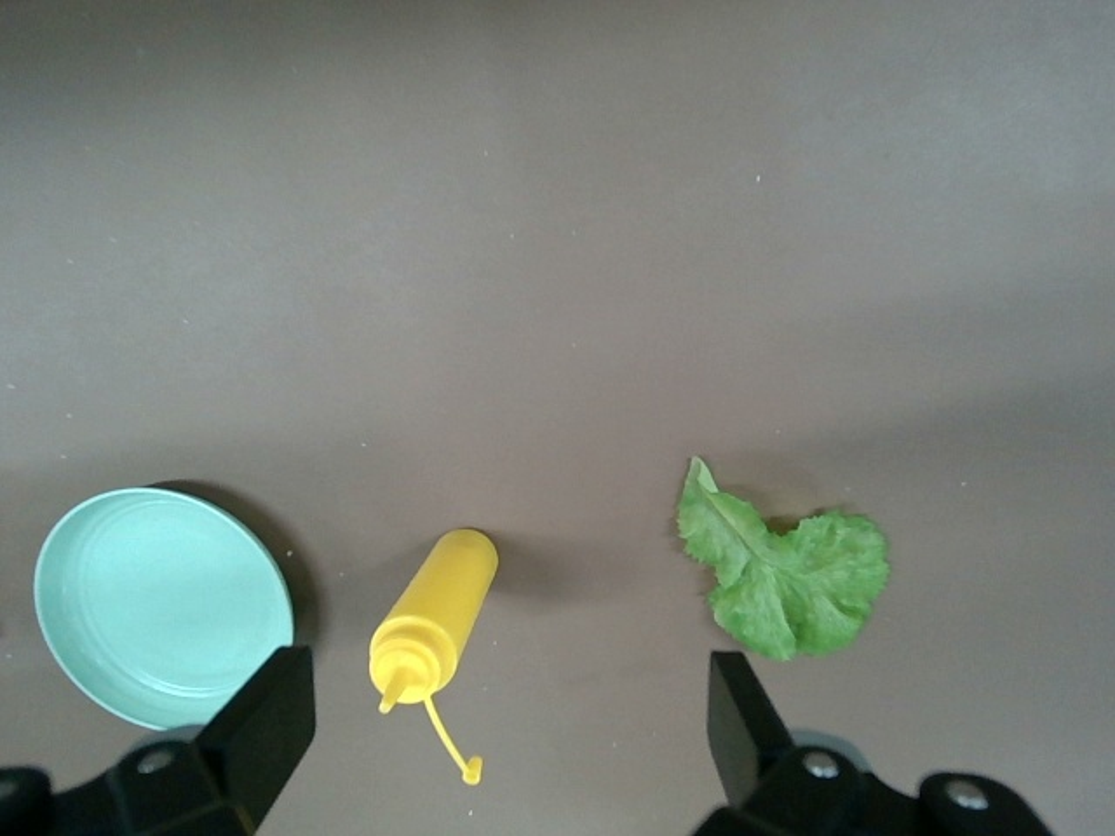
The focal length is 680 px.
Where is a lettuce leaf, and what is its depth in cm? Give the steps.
Pixel: (795, 593)
Opposite edges: (684, 540), (870, 605)
Apparent size = √((870 - 684)² + (605 - 540)²) = 197 px
Actual size ≈ 14.0 cm
Distance = focal length · actual size / apparent size = 680 · 14.0 / 197 = 48.3 cm
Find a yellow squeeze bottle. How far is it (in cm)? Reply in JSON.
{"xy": [420, 640], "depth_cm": 35.2}
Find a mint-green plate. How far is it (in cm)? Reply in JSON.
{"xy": [161, 600], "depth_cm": 51.9}
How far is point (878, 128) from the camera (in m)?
0.408
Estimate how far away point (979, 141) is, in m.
0.405
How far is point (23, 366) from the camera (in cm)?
48.8
